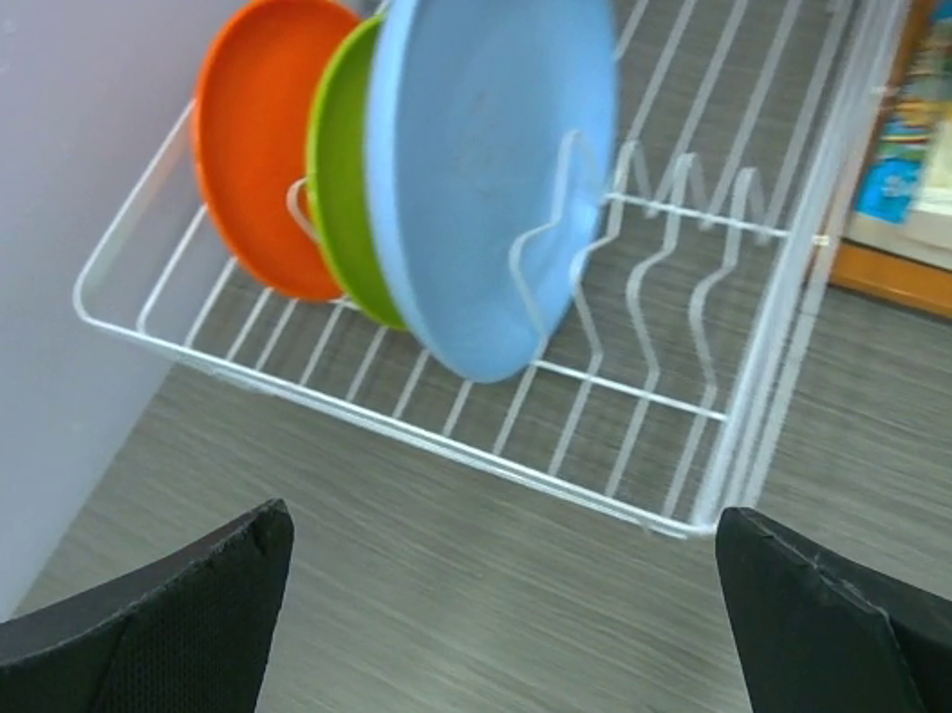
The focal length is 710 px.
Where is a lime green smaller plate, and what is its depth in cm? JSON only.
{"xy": [335, 148], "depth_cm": 31.0}
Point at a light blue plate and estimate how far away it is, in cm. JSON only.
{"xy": [479, 82], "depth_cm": 29.7}
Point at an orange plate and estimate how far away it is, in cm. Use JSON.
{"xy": [266, 62], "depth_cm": 33.8}
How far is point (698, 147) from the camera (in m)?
0.42
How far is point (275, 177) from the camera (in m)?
0.35
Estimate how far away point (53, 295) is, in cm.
37.4
